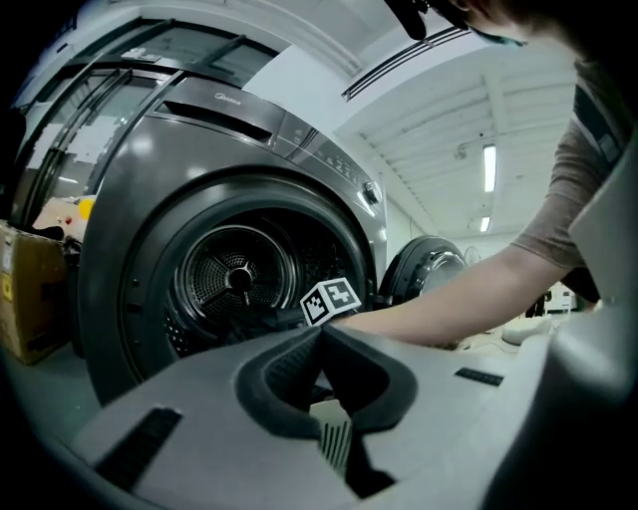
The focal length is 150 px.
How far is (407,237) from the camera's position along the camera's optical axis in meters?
3.244

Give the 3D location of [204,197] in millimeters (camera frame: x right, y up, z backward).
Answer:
(-144, 70, -154)

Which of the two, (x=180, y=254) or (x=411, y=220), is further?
(x=411, y=220)

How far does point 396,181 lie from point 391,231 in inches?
40.68

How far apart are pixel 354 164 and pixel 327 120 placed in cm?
197.8

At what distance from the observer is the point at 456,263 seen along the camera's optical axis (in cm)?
40.3

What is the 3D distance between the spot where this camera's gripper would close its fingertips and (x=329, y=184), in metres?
0.240

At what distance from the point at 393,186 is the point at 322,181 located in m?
3.074

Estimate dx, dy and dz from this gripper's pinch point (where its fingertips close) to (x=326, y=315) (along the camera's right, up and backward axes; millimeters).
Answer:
(3, -53, -138)

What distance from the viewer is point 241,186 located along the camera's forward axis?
7.26 inches

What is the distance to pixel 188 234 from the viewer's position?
0.146 metres

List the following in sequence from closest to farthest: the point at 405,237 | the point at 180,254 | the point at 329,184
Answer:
the point at 180,254
the point at 329,184
the point at 405,237

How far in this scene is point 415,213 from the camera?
3527 millimetres

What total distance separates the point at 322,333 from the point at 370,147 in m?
2.699

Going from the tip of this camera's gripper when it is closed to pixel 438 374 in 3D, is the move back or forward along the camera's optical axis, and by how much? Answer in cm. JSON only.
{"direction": "back", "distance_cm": 7.0}

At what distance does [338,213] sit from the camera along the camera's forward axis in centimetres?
30.4

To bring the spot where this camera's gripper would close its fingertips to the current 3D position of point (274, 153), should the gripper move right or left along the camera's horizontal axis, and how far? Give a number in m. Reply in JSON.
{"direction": "left", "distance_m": 0.077}

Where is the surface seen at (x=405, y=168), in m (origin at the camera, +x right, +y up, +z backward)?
(1.595, 1.591, -2.375)

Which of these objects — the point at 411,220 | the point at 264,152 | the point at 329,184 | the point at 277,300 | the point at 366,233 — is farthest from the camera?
the point at 411,220

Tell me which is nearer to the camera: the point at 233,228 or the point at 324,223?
the point at 324,223

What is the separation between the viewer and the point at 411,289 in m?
0.329

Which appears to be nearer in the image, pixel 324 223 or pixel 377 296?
pixel 324 223

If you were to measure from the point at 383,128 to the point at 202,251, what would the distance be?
2.541m

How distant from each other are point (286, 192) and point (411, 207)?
4005 mm

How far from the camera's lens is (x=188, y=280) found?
1.515ft

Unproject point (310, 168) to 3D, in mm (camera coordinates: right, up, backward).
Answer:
(-16, 146, -238)

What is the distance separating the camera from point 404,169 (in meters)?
2.412
